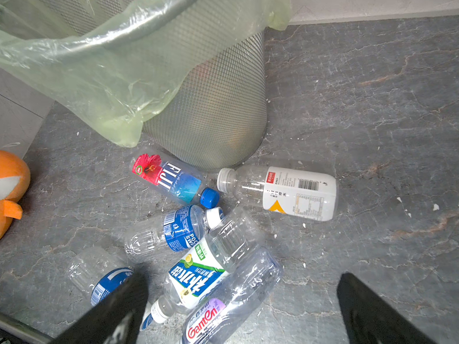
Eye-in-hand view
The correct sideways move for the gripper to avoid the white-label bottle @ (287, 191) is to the left.
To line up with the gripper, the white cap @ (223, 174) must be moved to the right in this image.
